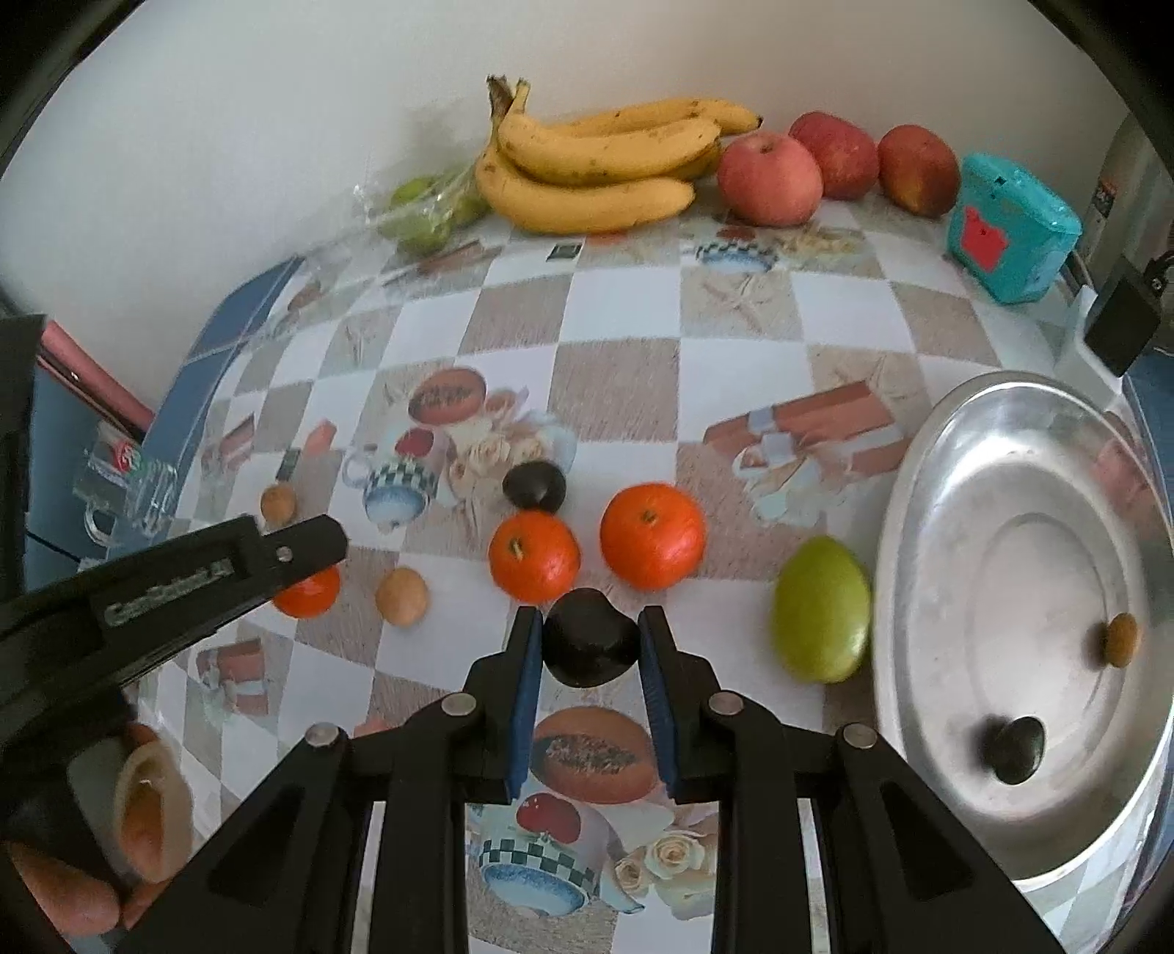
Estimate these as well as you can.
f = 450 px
> What's the actual width across the dark plum-like fruit at (589, 646)?
a: 11.0 centimetres
b: 5.4 centimetres
c: 2.7 centimetres
d: 1.3 centimetres
c
> Between the metal plate at (954, 470) and the dark plum-like fruit at (589, 646), which is nearer the lens?
a: the dark plum-like fruit
b: the metal plate
a
> What's the depth of the green fruit at (822, 610) in this frame?
a: 12.8 centimetres
b: 6.2 centimetres
a
